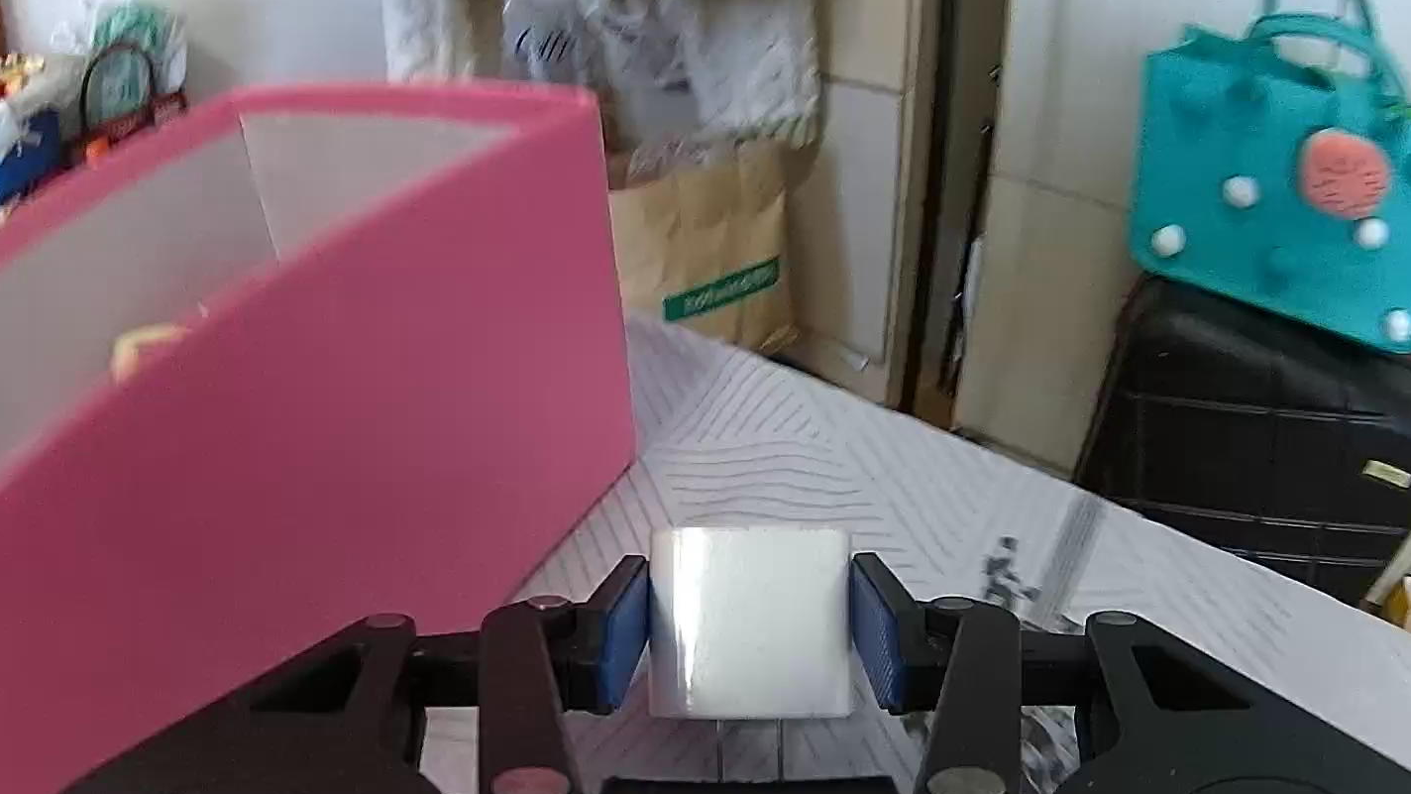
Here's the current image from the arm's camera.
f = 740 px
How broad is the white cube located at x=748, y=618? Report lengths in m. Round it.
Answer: 0.03
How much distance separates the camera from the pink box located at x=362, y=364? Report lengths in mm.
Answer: 120
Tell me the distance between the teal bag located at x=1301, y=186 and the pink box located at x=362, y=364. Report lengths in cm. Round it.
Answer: 61
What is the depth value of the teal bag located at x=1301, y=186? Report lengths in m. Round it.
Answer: 0.43
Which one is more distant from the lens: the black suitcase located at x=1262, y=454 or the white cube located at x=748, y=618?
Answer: black suitcase
